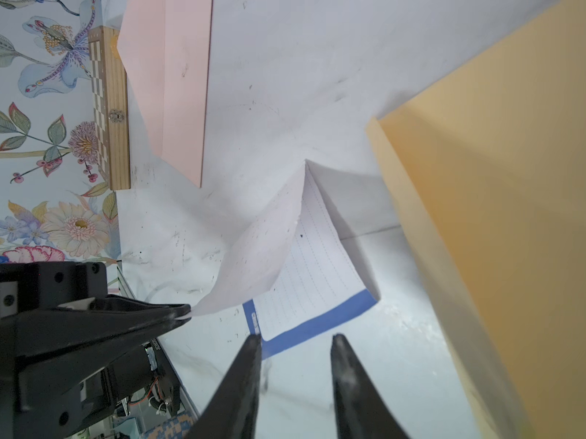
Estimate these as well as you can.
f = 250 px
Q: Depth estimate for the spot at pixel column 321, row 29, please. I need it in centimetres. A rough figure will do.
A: Approx. 13 centimetres
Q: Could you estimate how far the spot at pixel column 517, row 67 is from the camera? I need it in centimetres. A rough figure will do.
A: Approx. 8 centimetres
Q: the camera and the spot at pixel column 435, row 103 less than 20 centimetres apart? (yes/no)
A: Yes
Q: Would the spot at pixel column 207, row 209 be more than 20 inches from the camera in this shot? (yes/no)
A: No
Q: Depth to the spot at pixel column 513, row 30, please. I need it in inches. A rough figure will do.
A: Approx. 3 inches
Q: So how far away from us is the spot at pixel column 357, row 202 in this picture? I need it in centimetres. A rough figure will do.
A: Approx. 12 centimetres
